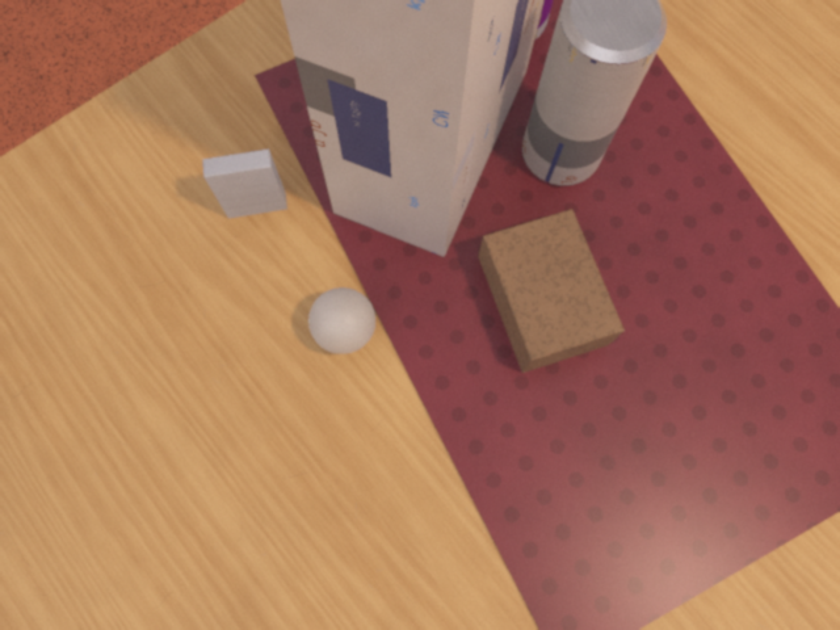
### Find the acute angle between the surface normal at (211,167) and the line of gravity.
1°

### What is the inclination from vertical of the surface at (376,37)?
0°

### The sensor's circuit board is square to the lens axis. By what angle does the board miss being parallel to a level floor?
17°

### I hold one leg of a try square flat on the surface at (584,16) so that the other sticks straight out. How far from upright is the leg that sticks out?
0°

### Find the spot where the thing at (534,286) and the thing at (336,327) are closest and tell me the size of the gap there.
3.0 inches

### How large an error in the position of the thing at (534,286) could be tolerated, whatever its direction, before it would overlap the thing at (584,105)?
1.2 inches

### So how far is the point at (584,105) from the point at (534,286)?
4.1 inches

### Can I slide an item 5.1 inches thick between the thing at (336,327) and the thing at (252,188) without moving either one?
no

